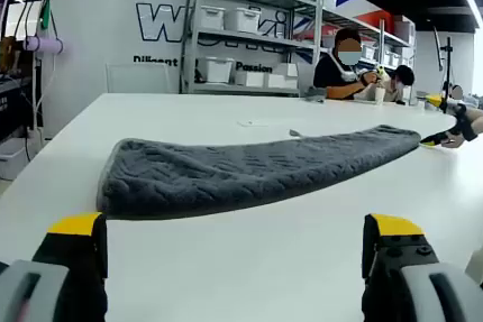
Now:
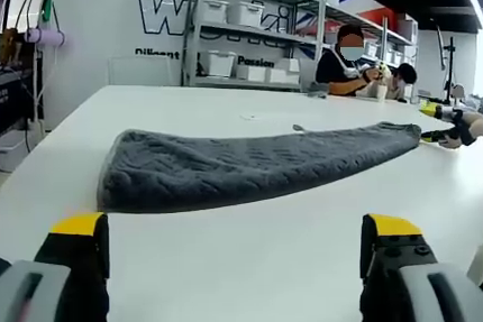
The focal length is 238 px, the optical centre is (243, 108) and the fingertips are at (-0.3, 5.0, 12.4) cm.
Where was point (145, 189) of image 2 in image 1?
[142, 196]
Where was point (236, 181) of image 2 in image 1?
[231, 188]
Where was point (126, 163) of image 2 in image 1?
[124, 171]
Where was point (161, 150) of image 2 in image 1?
[158, 159]
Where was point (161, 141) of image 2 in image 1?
[158, 150]
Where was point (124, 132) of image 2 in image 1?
[122, 141]
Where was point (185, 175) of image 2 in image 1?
[182, 183]
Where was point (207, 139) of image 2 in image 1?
[204, 147]
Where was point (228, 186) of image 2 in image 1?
[223, 194]
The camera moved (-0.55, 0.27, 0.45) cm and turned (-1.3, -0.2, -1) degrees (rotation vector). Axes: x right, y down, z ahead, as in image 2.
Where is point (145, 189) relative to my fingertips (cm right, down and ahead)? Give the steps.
In image 1: (142, 196)
Lens distortion: too large to triangulate
Depth by eye: about 20.2 cm
Right of the camera: about -9.2 cm
Down from the camera: about 7.6 cm
Offset = (right, down, depth) - fingertips = (-9.2, 7.6, 20.2) - (-0.3, 5.0, 12.4) = (-8.9, 2.6, 7.8) cm
Would closing now pinch that exact spot? no
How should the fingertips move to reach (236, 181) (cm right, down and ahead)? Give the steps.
In image 1: (231, 188)
Lens distortion: small
Corrected for the turn = (231, 188) rotated by (1.3, 0.2, 1) degrees = (231, 182)
Shift in x = 231 - 236 = -5 px, too small to triangulate
Depth by eye: about 24.5 cm
Right of the camera: about -0.7 cm
Down from the camera: about 7.7 cm
Offset = (right, down, depth) - fingertips = (-0.7, 7.7, 24.5) - (-0.3, 5.0, 12.4) = (-0.4, 2.7, 12.1) cm
Would closing now pinch that exact spot? no
